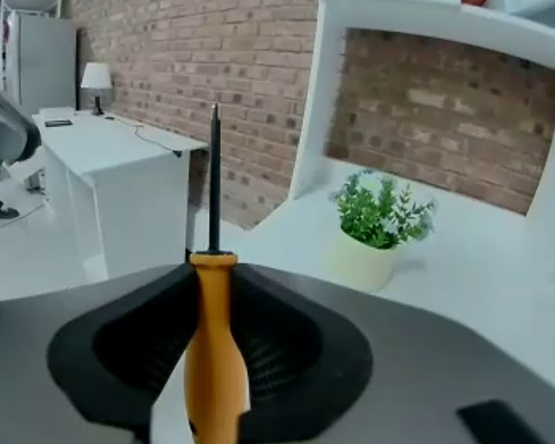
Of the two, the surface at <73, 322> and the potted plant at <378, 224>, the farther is the potted plant at <378, 224>.
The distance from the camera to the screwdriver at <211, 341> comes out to 4.6 inches.
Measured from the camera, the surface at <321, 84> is 21.3 inches away.
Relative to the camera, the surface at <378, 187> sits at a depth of 14.0 inches.
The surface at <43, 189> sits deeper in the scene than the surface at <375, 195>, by 30.7 inches.
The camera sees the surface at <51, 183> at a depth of 41.2 inches.
